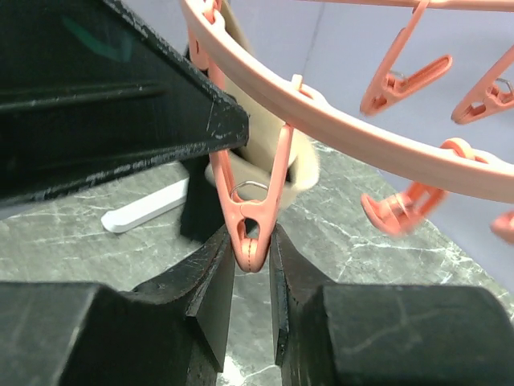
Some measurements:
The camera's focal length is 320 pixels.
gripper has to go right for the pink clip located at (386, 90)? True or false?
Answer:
True
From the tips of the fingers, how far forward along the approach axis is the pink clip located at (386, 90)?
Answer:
9.0 cm
